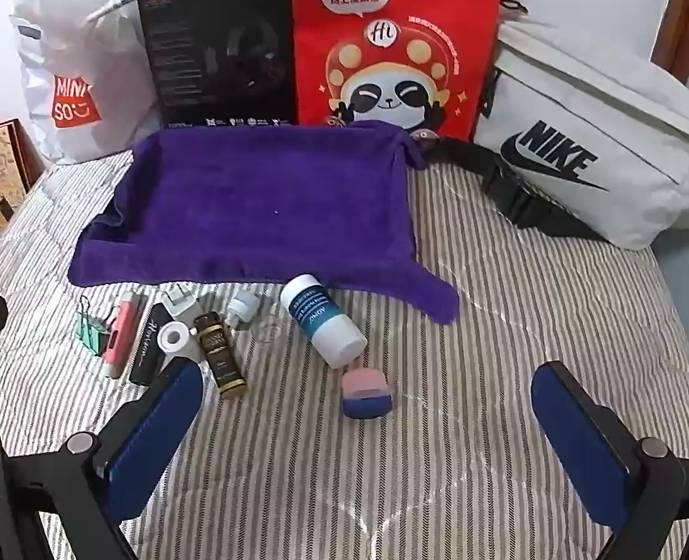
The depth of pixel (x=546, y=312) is 0.33 metres.
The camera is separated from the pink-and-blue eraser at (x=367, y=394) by 0.27 metres.
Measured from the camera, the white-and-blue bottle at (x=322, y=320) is 0.29 metres away.
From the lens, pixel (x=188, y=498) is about 0.24 metres away.
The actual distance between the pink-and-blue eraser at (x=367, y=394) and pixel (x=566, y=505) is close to 0.18 metres.
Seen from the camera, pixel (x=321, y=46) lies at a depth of 0.39 metres.
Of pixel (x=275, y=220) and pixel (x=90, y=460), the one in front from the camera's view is pixel (x=90, y=460).
